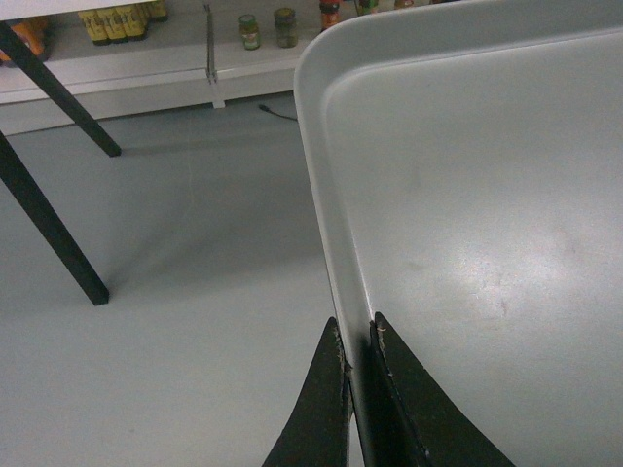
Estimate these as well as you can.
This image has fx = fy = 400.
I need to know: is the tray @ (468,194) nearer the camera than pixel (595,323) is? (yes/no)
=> no
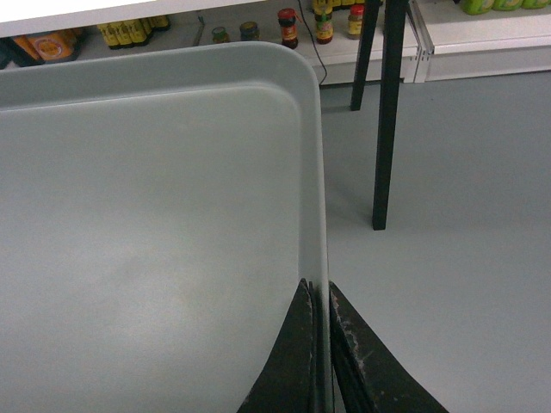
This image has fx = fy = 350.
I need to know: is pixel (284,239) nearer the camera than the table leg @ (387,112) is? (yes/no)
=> yes
